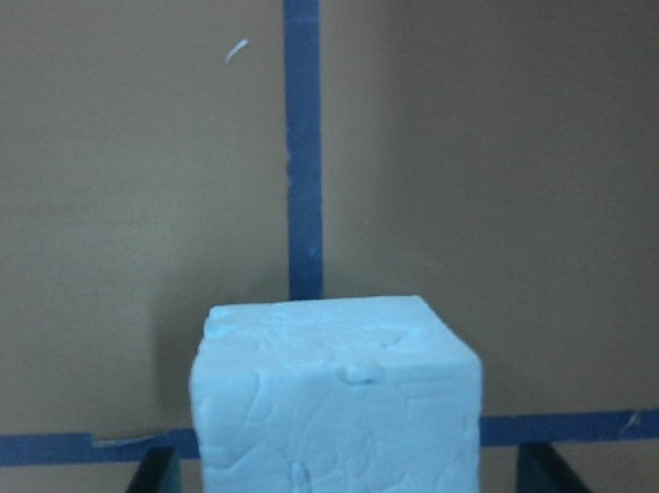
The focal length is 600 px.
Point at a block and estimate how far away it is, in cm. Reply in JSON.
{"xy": [337, 407], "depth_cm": 12.3}
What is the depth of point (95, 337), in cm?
17.4
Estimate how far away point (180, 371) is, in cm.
17.7
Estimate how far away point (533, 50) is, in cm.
16.7
